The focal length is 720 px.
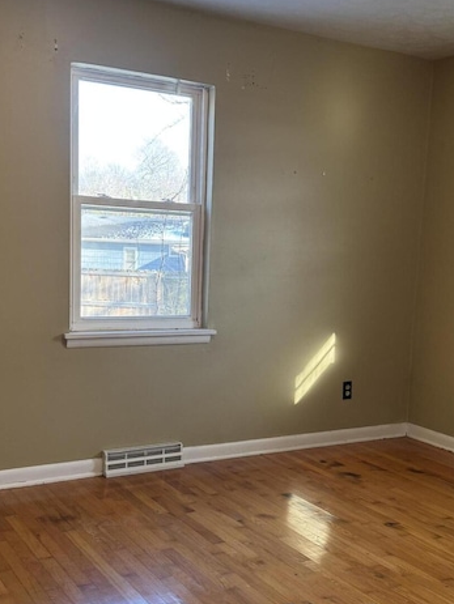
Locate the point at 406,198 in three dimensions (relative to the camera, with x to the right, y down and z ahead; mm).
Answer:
(1240, -715, 4995)

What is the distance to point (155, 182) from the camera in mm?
4090

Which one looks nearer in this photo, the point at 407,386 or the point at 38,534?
the point at 38,534

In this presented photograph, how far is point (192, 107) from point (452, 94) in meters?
1.82

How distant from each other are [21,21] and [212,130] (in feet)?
3.80

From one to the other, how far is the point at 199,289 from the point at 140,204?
62 centimetres

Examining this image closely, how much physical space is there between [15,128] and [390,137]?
98.3 inches

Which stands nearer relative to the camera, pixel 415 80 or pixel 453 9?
pixel 453 9

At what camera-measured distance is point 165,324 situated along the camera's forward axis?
4.19 m

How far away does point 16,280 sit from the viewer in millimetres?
3693

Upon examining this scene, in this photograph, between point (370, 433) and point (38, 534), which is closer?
point (38, 534)

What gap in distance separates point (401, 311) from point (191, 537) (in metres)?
2.54

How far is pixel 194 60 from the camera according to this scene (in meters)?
4.10

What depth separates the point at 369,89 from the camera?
4.75m

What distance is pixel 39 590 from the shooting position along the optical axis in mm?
2654

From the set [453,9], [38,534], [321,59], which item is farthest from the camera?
[321,59]

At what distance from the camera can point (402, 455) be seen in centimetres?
465

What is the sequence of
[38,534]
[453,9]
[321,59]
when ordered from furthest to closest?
[321,59]
[453,9]
[38,534]

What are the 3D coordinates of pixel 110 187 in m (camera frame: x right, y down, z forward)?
(-0.63, -0.62, 3.95)

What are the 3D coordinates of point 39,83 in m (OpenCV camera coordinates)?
(-0.94, -1.10, 3.69)

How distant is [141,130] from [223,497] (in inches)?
80.8

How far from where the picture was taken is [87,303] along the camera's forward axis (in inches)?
156

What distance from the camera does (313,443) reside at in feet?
15.6
